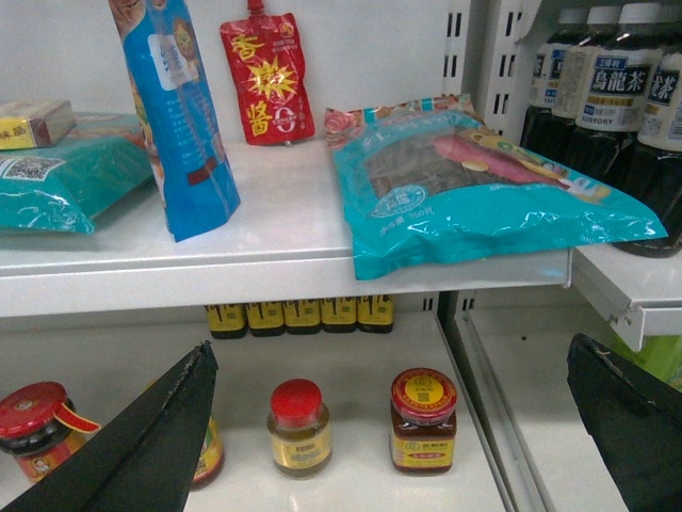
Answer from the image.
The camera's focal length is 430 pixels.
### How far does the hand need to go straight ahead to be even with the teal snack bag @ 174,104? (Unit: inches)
The teal snack bag @ 174,104 is 9 in ahead.

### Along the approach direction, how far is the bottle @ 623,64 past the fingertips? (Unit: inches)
About 14 in along the axis.

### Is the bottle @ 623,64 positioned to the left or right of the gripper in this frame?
Right for the bottle @ 623,64.

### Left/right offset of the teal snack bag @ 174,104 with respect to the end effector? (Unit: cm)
My estimate is 12 cm to the left.

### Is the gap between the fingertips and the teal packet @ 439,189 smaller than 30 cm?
yes

